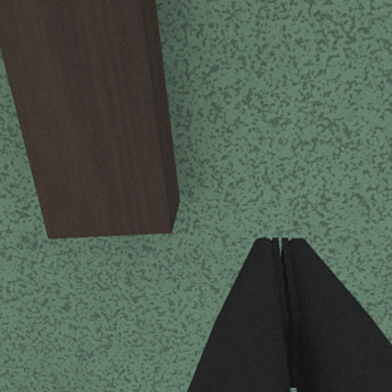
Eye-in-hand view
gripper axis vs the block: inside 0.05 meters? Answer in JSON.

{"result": false}

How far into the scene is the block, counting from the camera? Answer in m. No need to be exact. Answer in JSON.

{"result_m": 0.17}

